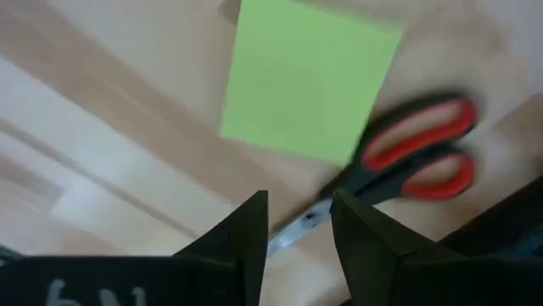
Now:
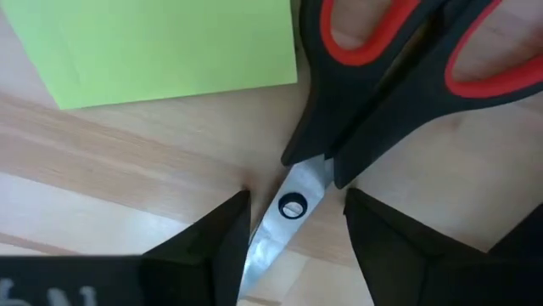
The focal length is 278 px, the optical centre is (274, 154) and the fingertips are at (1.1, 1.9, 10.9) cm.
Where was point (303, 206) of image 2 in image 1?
[314, 222]
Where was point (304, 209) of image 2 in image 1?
[314, 224]
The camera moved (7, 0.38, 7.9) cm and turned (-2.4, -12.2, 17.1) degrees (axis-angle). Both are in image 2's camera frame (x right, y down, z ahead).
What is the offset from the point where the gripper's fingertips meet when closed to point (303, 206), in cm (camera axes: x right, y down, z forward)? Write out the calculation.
Match in image 1: (314, 222)
Lens distortion: small
Without the rotation = (314, 222) rotated by (2.4, 12.2, -17.1) degrees = (394, 189)
Shift in x = 394 - 303 = 91 px
Pixels from centre = 394 - 274 = 120 px
Depth = (focal length * move right - pixels from centre * move ahead) / shift = (278 * 7 - 120 * 7.9) / 91 = (1946 - 948) / 91 = 998 / 91 = 11.0 cm
Right of the camera = (x - centre x) * depth / focal length = (303 - 274) * 11.0 / 278 = 1.1 cm
Down from the camera = (y - centre y) * depth / focal length = (206 - 154) * 11.0 / 278 = 2.1 cm
Offset = (right, down, depth) - fingertips = (1.1, 2.1, 11.0) - (1.1, 1.9, 10.9) = (0.0, 0.2, 0.1) cm
Would closing now pinch that exact spot? yes
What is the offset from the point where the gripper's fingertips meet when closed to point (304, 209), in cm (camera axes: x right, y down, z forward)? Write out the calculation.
Match in image 1: (314, 224)
Lens distortion: small
Without the rotation = (314, 224) rotated by (2.4, 12.2, -17.1) degrees = (394, 191)
Shift in x = 394 - 304 = 90 px
Pixels from centre = 394 - 274 = 120 px
Depth = (focal length * move right - pixels from centre * move ahead) / shift = (278 * 7 - 120 * 7.9) / 90 = (1946 - 948) / 90 = 998 / 90 = 11.1 cm
Right of the camera = (x - centre x) * depth / focal length = (304 - 274) * 11.1 / 278 = 1.2 cm
Down from the camera = (y - centre y) * depth / focal length = (209 - 154) * 11.1 / 278 = 2.2 cm
Offset = (right, down, depth) - fingertips = (1.2, 2.2, 11.1) - (1.1, 1.9, 10.9) = (0.1, 0.3, 0.2) cm
Would closing now pinch that exact spot? yes
